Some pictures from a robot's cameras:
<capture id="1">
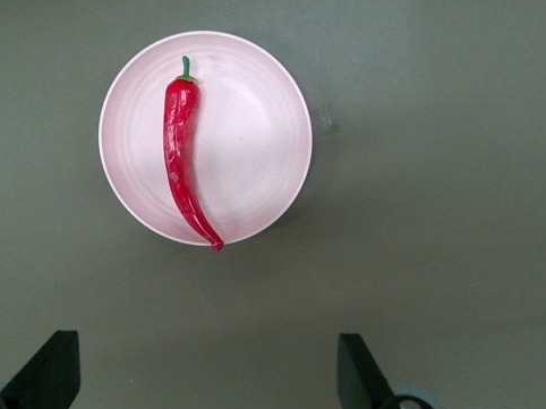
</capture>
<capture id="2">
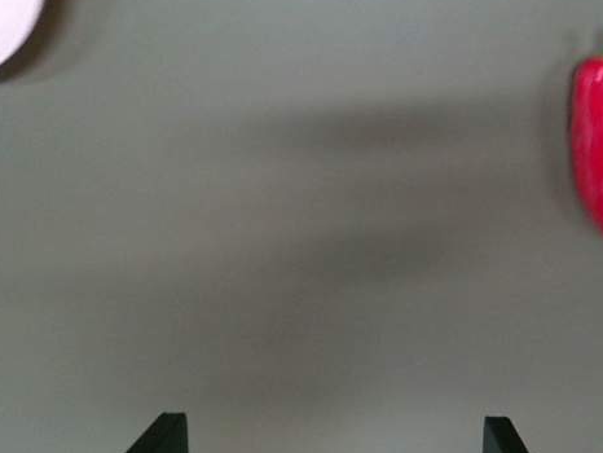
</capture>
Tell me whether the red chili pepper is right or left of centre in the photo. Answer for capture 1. Left
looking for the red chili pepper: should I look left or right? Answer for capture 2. Right
